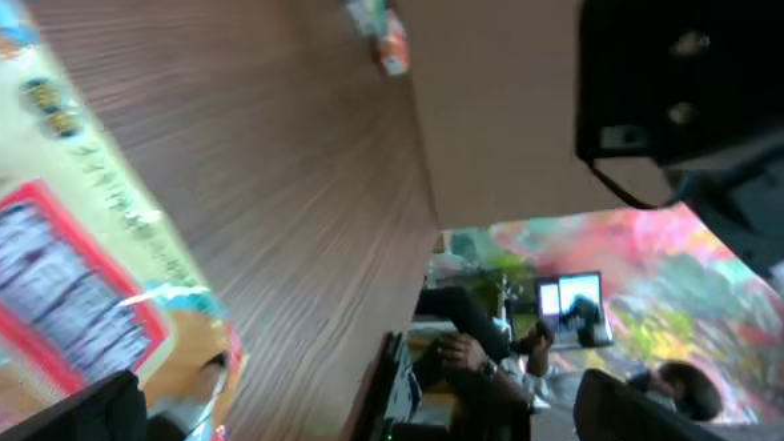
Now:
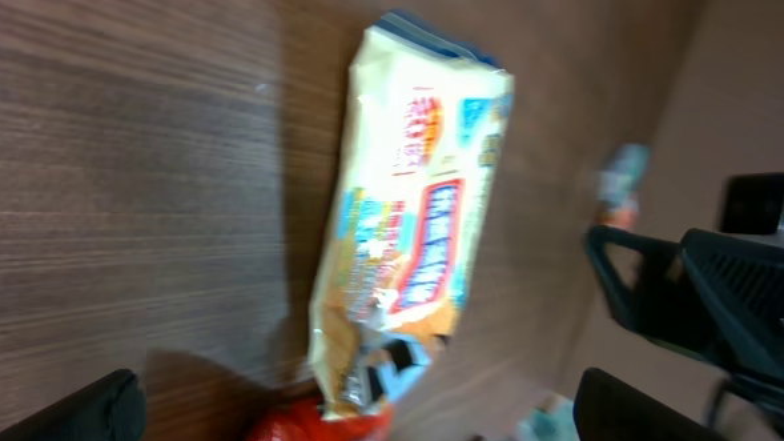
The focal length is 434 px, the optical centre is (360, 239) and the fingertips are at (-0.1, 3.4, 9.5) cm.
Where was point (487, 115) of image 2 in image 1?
out of view
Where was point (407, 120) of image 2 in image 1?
out of view
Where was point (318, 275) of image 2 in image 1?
out of view
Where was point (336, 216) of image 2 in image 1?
out of view
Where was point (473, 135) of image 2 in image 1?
out of view
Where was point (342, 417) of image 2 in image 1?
out of view
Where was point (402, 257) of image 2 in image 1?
[10, 371]
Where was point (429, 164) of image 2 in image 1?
out of view
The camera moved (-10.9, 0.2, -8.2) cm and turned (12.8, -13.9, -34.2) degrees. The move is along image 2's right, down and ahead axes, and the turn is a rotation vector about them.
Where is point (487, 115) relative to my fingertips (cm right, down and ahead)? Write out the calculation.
In image 1: out of view, so can't triangulate
Depth ≈ 23.9 cm
Right of the camera = (x − centre x) × depth / focal length = (487 − 360) × 23.9 / 434 = 7.0 cm
Down from the camera = (y − centre y) × depth / focal length = (115 − 239) × 23.9 / 434 = -6.8 cm
Offset = (right, down, depth) − fingertips = (7.0, -6.8, 23.9) − (-0.1, 3.4, 9.5) = (7.1, -10.2, 14.4) cm
Between the fingers? no
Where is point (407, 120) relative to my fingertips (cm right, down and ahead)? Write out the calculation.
In image 1: out of view, so can't triangulate
Depth ≈ 19.8 cm
Right of the camera = (x − centre x) × depth / focal length = (407 − 360) × 19.8 / 434 = 2.1 cm
Down from the camera = (y − centre y) × depth / focal length = (120 − 239) × 19.8 / 434 = -5.4 cm
Offset = (right, down, depth) − fingertips = (2.1, -5.4, 19.8) − (-0.1, 3.4, 9.5) = (2.2, -8.8, 10.3) cm
Between the fingers? no
